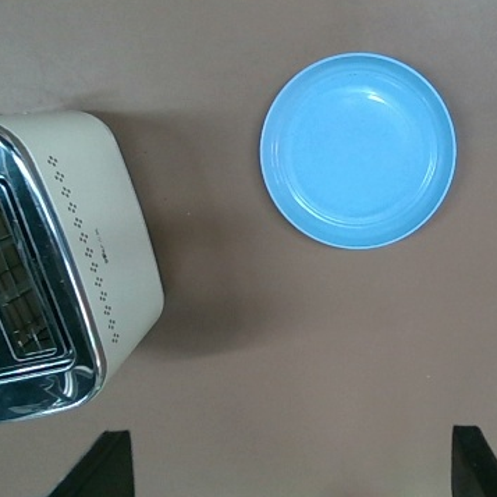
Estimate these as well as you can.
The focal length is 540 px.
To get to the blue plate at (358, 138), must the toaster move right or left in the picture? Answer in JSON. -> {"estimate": "right"}
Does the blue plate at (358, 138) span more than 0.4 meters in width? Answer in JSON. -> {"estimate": false}
